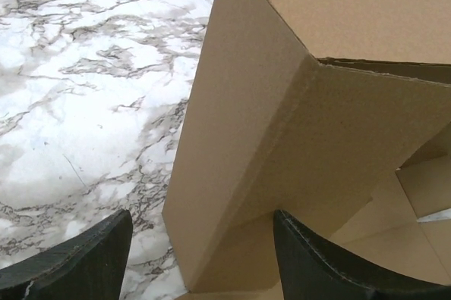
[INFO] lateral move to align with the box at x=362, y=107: right 0.054 m
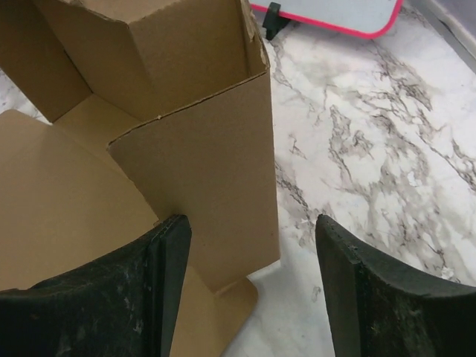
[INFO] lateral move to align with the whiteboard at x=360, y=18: right 0.114 m
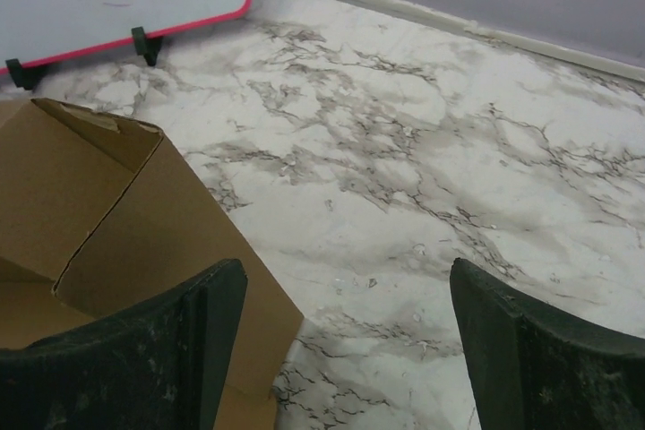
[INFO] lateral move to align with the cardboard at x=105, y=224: left 0.071 m
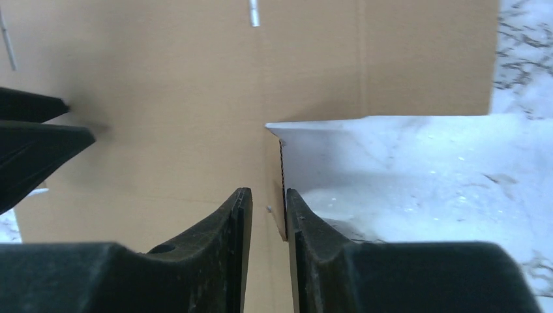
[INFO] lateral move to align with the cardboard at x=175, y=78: left 0.069 m
